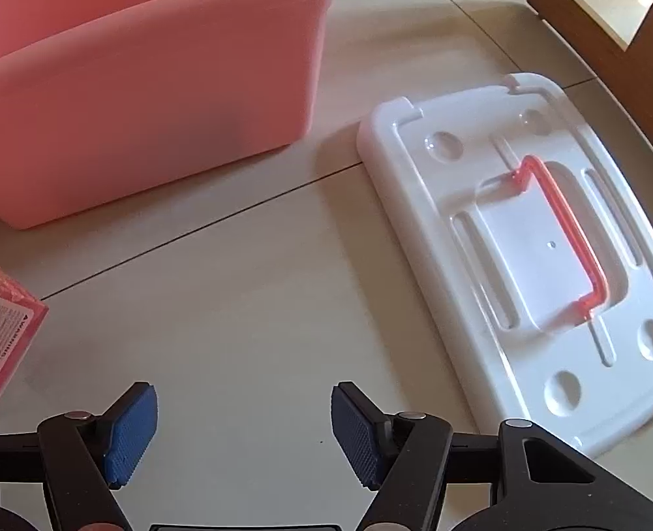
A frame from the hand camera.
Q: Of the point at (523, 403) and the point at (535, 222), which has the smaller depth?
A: The point at (523, 403).
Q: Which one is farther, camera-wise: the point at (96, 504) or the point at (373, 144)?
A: The point at (373, 144).
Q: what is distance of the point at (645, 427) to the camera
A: 27.2 cm.
